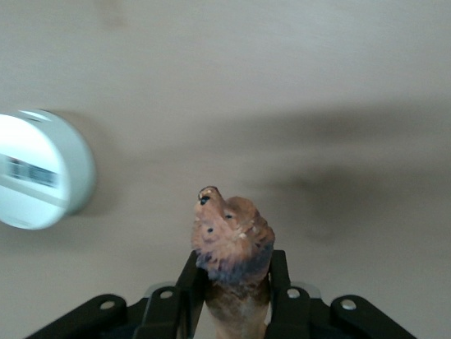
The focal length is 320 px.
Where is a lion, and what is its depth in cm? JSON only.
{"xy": [232, 255], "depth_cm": 13.4}
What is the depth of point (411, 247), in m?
0.285
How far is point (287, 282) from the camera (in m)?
0.128
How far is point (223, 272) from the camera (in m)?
0.134
